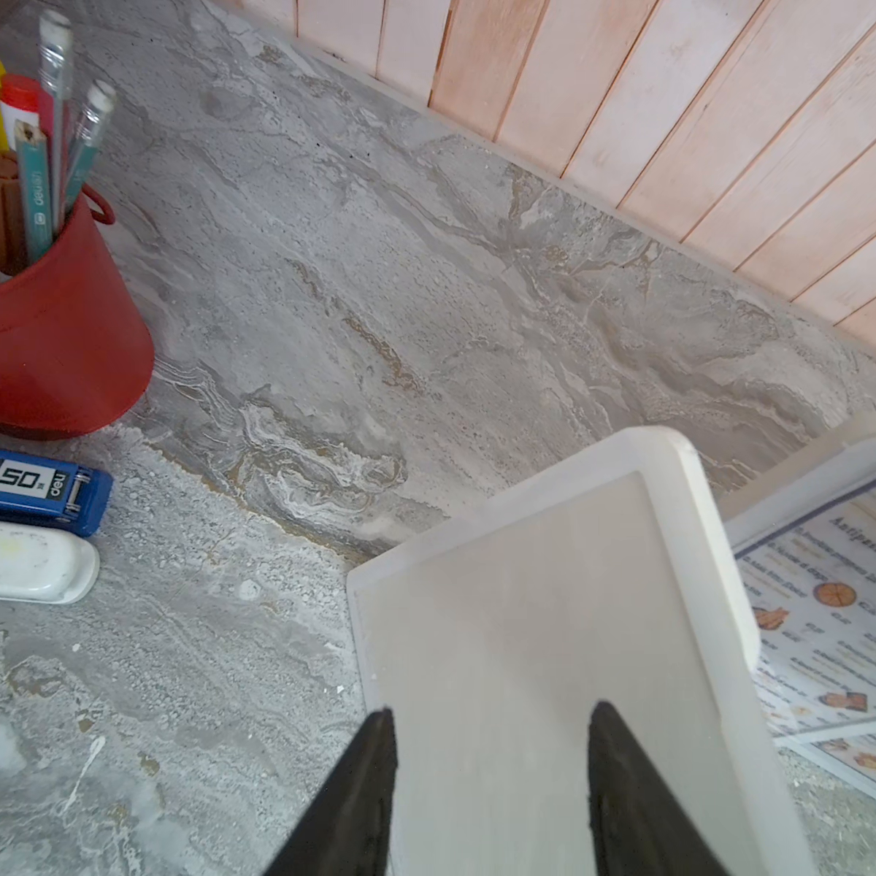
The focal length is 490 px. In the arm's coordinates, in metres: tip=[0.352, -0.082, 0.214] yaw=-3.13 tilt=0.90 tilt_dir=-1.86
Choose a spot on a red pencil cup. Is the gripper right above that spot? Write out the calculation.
Red pencil cup: pixel (33, 351)
Spot straight below the gripper: (375, 683)
Offset right in the picture ≈ -0.152 m
Offset up in the picture ≈ 0.120 m
Picture right, in the arm's axes = (cos(yaw), sin(yaw)) = (cos(-3.13), sin(-3.13)) = (-1.000, -0.012)
Picture up, in the arm's axes = (-sin(yaw), cos(yaw)) = (0.012, -1.000)
Move = offset right · picture right + offset up · picture up = -0.152 · (-1.000, -0.012) + 0.120 · (0.012, -1.000) = (0.153, -0.118) m
Target = tip + move = (0.352, -0.082) + (0.153, -0.118) = (0.505, -0.200) m
Length of the move = √(0.153² + (-0.118)²) = 0.193 m
Lined up (within 0.02 m)? 0.193 ≥ 0.02, so no
